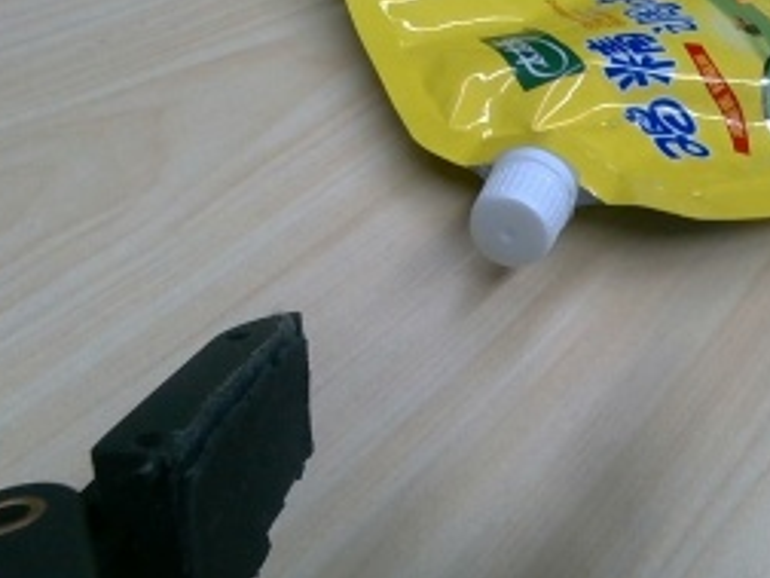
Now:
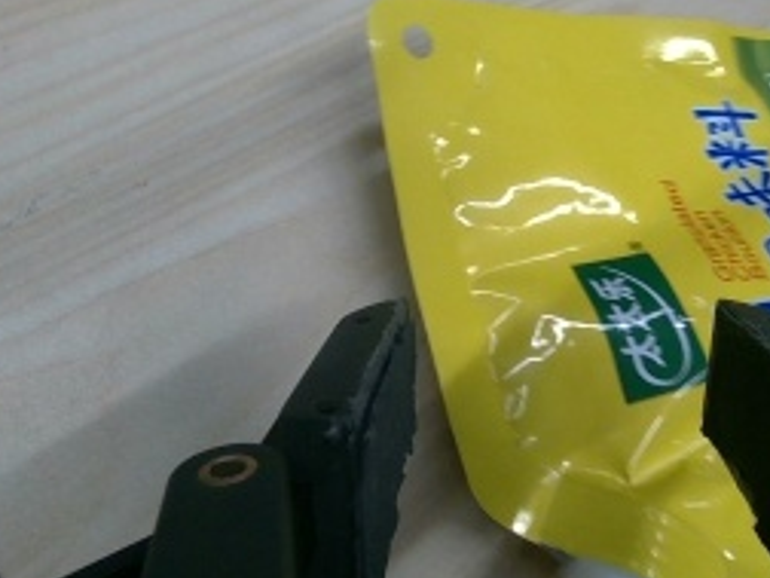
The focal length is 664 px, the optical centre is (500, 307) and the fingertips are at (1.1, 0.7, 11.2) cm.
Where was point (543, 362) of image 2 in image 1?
[465, 84]
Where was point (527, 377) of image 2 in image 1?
[452, 91]
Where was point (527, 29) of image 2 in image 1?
out of view
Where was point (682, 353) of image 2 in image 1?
[561, 58]
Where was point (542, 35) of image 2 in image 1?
out of view
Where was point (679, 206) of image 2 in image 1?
[560, 10]
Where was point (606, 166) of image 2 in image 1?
out of view
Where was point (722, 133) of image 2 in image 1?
out of view
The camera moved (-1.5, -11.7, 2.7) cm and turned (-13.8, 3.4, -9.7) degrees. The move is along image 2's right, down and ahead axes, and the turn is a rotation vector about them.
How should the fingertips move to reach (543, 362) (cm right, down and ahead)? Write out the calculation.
In image 1: (465, 84)
Lens distortion: small
Without the rotation = (465, 84) rotated by (13.8, -3.4, 9.7) degrees = (476, -121)
Shift in y = -121 - 362 = -483 px
Pixels from centre = -121 - 307 = -428 px
Depth = (focal length * move down - pixels from centre * move ahead) / shift = (664 * (-11.7) - (-428) * 2.7) / (-483) = (-7768.8 - (-1155.6)) / (-483) = -6613.2 / (-483) = 13.7 cm
Right of the camera = (x - centre x) * depth / focal length = (543 - 500) * 13.7 / 664 = 0.9 cm
Down from the camera = (y - centre y) * depth / focal length = (362 - 307) * 13.7 / 664 = 1.1 cm
From the fingertips = (right, down, depth) - fingertips = (0.9, 1.1, 13.7) - (1.1, 0.7, 11.2) = (-0.2, 0.4, 2.5) cm
Between the fingers? no
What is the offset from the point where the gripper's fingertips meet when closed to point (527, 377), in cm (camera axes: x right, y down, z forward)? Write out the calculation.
In image 1: (452, 91)
Lens distortion: small
Without the rotation = (452, 91) rotated by (13.8, -3.4, 9.7) degrees = (461, -115)
Shift in y = -115 - 377 = -492 px
Pixels from centre = -115 - 307 = -422 px
Depth = (focal length * move down - pixels from centre * move ahead) / shift = (664 * (-11.7) - (-422) * 2.7) / (-492) = (-7768.8 - (-1139.4)) / (-492) = -6629.4 / (-492) = 13.5 cm
Right of the camera = (x - centre x) * depth / focal length = (527 - 500) * 13.5 / 664 = 0.5 cm
Down from the camera = (y - centre y) * depth / focal length = (377 - 307) * 13.5 / 664 = 1.4 cm
From the fingertips = (right, down, depth) - fingertips = (0.5, 1.4, 13.5) - (1.1, 0.7, 11.2) = (-0.6, 0.7, 2.3) cm
Between the fingers? no
